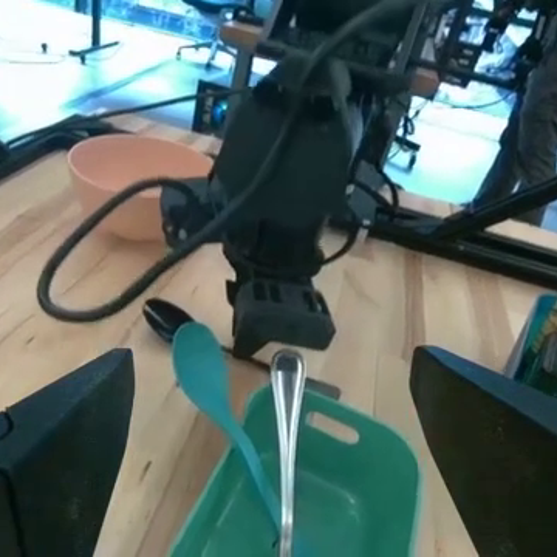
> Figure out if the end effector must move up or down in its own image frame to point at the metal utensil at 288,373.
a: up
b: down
b
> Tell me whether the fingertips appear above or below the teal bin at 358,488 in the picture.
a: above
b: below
a
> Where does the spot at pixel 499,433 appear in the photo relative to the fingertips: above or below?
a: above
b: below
b
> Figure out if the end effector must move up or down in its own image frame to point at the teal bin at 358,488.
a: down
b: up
a
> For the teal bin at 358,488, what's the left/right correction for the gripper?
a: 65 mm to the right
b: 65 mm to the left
a
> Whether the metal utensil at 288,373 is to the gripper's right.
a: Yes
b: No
a
